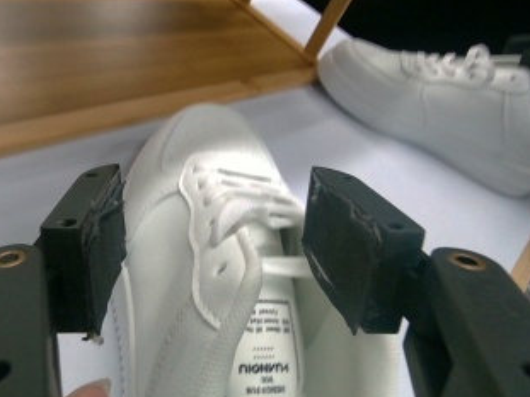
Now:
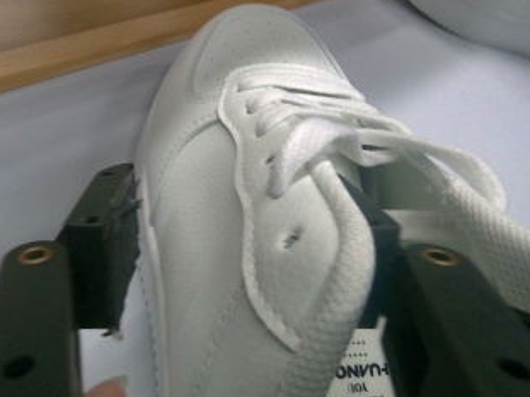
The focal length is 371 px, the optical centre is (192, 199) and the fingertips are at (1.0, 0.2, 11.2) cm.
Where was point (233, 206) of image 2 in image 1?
[186, 250]
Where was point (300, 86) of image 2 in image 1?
[237, 170]
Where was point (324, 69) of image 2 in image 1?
[257, 156]
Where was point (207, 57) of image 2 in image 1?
[172, 142]
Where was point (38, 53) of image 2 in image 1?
[37, 127]
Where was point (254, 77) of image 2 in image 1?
[205, 162]
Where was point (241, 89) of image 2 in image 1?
[195, 170]
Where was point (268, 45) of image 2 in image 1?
[218, 137]
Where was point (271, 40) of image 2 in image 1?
[221, 133]
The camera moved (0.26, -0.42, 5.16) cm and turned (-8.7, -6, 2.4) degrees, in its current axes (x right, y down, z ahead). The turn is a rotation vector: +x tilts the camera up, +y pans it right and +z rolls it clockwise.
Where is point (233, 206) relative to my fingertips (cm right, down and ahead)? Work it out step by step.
Match in image 1: (186, 250)
Lens distortion: small
With the camera's turn undone = (186, 250) rotated by (8.7, 6, -2.4) degrees = (226, 193)
Disparity in y = 193 − 206 = -13 px
Pixels from centre = 193 − 199 = -6 px
Depth = (focal length × move down − pixels from centre × move ahead) ÷ disparity = (371 × (-0.42) − (-6) × 5.16) ÷ (-13) = (-155.82 − (-30.96)) ÷ (-13) = -124.86 ÷ (-13) = 9.6 cm
Right of the camera = (x − centre x) × depth ÷ focal length = (233 − 192) × 9.6 ÷ 371 = 1.1 cm
Down from the camera = (y − centre y) × depth ÷ focal length = (206 − 199) × 9.6 ÷ 371 = 0.2 cm
Offset = (right, down, depth) − fingertips = (1.1, 0.2, 9.6) − (1.0, 0.2, 11.2) = (0.1, 0.0, -1.6) cm
Between the fingers? yes
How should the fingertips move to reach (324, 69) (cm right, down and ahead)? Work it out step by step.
Match in image 1: (257, 156)
Lens distortion: small
With the camera's turn undone = (257, 156) rotated by (8.7, 6, -2.4) degrees = (297, 92)
Disparity in x = 297 − 324 = -27 px
Pixels from centre = 297 − 192 = 105 px
Depth = (focal length × move right − pixels from centre × move ahead) ÷ disparity = (371 × 0.26 − 105 × 5.16) ÷ (-27) = (96.46 − 541.8) ÷ (-27) = -445.34 ÷ (-27) = 16.5 cm
Right of the camera = (x − centre x) × depth ÷ focal length = (324 − 192) × 16.5 ÷ 371 = 5.9 cm
Down from the camera = (y − centre y) × depth ÷ focal length = (69 − 199) × 16.5 ÷ 371 = -5.8 cm
Offset = (right, down, depth) − fingertips = (5.9, -5.8, 16.5) − (1.0, 0.2, 11.2) = (4.9, -6.0, 5.3) cm
Between the fingers? no
